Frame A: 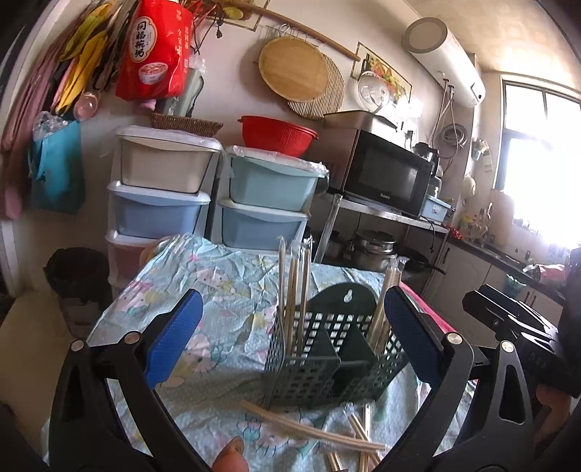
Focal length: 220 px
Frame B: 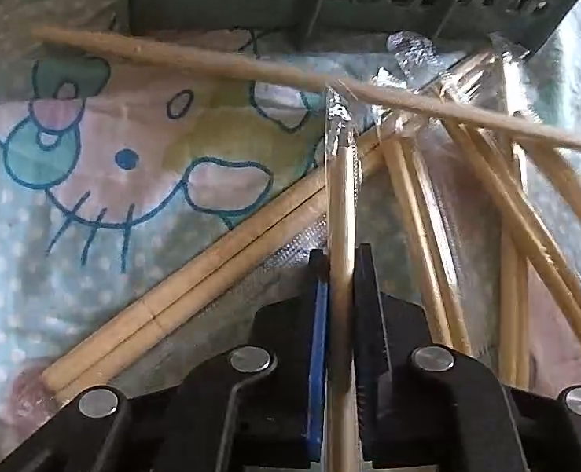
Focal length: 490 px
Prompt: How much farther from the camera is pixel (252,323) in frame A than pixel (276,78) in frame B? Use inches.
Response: 9.1in

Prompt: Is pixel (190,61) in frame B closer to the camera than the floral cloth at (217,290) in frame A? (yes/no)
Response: yes

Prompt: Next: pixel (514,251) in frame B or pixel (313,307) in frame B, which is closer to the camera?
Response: pixel (313,307) in frame B

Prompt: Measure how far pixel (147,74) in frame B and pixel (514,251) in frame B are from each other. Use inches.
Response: approx. 4.9in

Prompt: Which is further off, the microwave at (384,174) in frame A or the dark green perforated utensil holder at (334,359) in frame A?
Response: the microwave

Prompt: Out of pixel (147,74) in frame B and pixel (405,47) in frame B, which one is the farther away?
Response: pixel (405,47) in frame B

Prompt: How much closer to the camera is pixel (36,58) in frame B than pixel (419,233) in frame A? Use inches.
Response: 57.7in

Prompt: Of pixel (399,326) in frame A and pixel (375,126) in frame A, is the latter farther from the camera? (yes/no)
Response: yes

